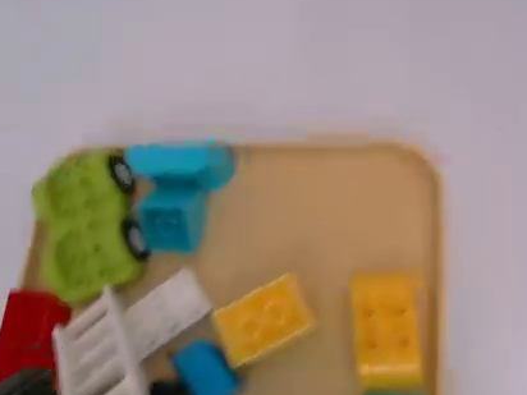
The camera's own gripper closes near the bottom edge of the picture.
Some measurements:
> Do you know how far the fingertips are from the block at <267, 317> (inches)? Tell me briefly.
Around 7.2 inches to the block at <267, 317>.
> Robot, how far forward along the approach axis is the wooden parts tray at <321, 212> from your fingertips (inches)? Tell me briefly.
8.1 inches more.
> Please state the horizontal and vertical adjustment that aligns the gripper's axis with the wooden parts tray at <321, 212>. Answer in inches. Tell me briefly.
Go 0.6 inches to the right and 2.5 inches down.
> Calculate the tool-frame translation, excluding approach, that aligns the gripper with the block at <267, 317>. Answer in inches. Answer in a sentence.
Move the gripper 0.7 inches to the left and 4.0 inches down.
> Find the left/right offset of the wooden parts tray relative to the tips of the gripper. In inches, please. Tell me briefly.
Around 0.6 inches to the right.
